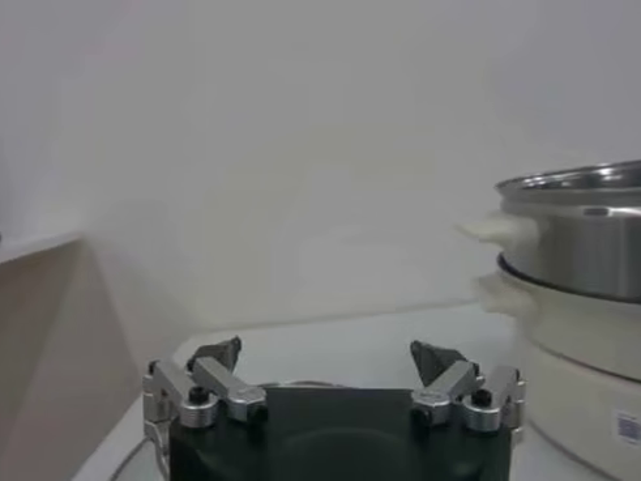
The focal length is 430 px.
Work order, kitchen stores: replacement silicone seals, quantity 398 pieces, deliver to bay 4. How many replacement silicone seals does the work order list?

The work order lists 398 pieces.

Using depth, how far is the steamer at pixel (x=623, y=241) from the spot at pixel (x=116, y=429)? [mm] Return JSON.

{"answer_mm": 531}

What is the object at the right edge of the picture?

It is a cooking pot or steamer with stacked tiers.

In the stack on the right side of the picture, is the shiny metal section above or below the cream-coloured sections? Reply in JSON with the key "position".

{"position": "above"}

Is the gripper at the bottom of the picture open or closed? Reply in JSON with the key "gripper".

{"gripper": "open"}

